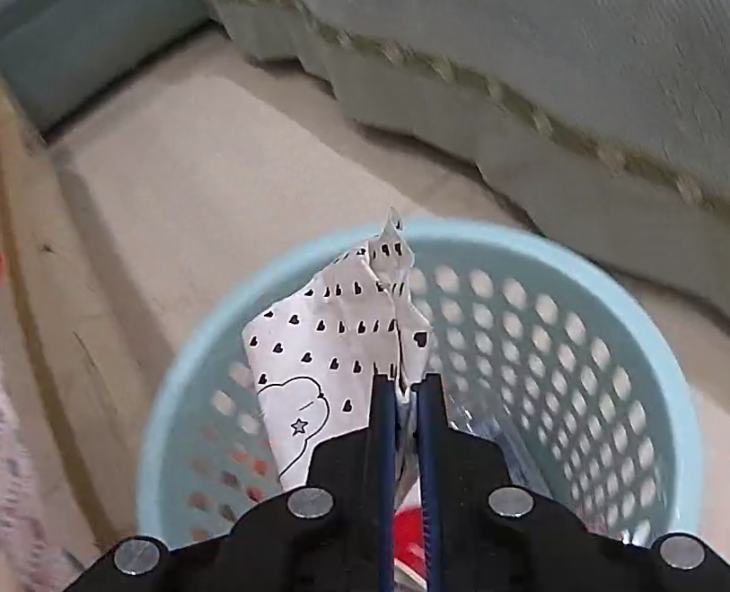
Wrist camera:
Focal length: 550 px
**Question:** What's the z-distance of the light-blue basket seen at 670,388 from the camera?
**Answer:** It's about 8.7 in away.

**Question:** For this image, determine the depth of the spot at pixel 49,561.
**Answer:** Its depth is about 6.8 in.

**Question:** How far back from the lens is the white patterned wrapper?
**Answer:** It's roughly 5.9 in from the lens.

